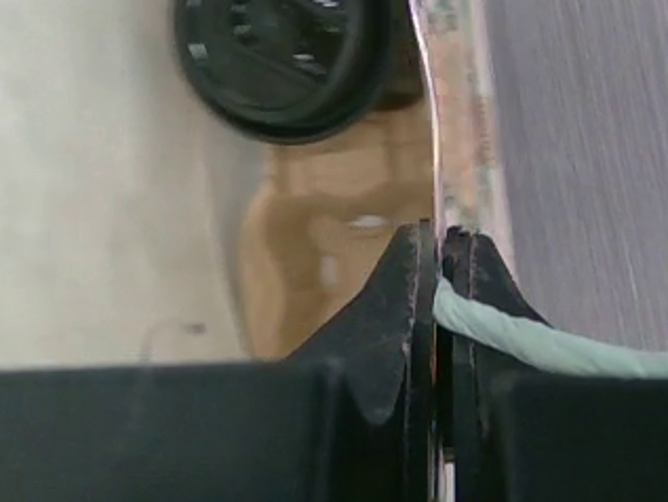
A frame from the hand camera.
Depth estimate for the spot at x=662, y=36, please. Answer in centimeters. 43.6 cm
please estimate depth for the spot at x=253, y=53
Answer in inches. 11.2 in
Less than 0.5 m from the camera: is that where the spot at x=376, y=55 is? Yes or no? Yes
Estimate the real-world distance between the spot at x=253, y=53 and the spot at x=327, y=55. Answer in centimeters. 2.6 cm
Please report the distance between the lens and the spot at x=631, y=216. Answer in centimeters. 43.3 cm
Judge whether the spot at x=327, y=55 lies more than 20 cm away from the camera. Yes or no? Yes
